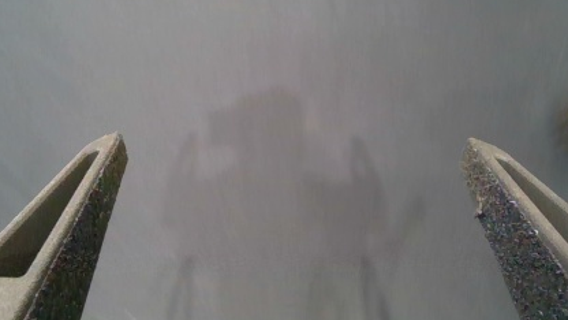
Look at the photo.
### Estimate the real-world distance between the surface at (277, 40) and the surface at (402, 241). (Unit: inches)
approximately 5.8 inches

### distance from camera to the surface at (59, 157), in inches?
approximately 10.1 inches

### Checking: how far is the surface at (362, 131) from my camera right now, in inches?
approximately 10.6 inches

### What depth does the camera see the surface at (344, 163) at, in inches?
approximately 10.4 inches

### Which has more distance from the camera: the surface at (402, 241) or the surface at (552, 237)?
the surface at (402, 241)

### Is the surface at (277, 40) less than 9 inches from the camera?
no

### Q: distance between the surface at (344, 163) and the surface at (552, 237), in inches?
approximately 6.9 inches

